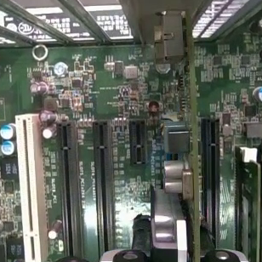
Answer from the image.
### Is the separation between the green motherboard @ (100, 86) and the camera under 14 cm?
No

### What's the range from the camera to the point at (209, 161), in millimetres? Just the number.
186

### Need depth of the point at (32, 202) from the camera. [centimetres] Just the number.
19

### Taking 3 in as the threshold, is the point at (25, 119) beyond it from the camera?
Yes

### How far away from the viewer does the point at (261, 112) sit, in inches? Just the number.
7

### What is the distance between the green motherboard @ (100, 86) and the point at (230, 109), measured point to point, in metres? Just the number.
0.08

